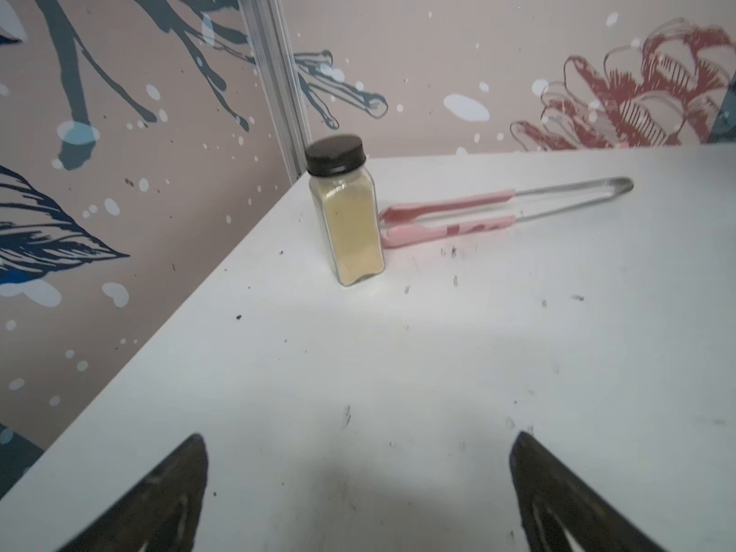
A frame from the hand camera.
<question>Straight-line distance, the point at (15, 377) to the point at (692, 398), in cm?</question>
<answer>About 43.7 centimeters.</answer>
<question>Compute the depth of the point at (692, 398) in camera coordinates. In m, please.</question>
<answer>About 0.169 meters.</answer>
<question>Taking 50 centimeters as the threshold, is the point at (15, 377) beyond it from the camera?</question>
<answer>No.</answer>
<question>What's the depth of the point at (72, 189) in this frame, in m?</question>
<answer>About 0.246 meters.</answer>
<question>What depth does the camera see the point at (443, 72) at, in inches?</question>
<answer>About 16.6 inches.</answer>
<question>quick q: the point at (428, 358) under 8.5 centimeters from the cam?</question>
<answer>No.</answer>
